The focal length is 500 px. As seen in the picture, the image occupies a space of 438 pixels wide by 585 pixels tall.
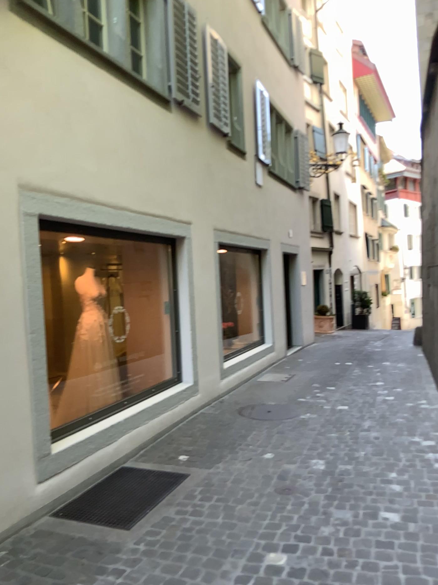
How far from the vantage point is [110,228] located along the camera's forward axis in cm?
434

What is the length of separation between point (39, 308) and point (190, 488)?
67.2 inches

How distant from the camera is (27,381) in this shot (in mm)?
3319

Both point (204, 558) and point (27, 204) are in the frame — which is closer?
point (204, 558)

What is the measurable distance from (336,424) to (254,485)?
5.24 feet

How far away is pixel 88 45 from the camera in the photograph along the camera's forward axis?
4065 millimetres

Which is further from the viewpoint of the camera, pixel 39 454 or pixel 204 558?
pixel 39 454

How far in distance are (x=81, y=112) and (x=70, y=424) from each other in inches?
98.5

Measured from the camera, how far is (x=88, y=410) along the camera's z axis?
4.27m

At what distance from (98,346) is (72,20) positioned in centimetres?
265

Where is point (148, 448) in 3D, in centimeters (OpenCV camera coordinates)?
(-65, 142, 455)

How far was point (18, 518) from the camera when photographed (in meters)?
3.20

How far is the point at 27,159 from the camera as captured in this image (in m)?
3.40

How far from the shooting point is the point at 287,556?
8.89 ft

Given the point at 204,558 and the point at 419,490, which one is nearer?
the point at 204,558

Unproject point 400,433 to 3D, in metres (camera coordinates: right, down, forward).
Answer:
(1.66, 1.29, 4.55)

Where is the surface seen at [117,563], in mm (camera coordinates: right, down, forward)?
(-565, 1503, 2770)

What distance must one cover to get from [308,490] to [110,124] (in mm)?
3373

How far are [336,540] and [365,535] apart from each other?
0.56 ft

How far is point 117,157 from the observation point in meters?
4.43

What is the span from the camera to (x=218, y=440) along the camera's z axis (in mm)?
4676
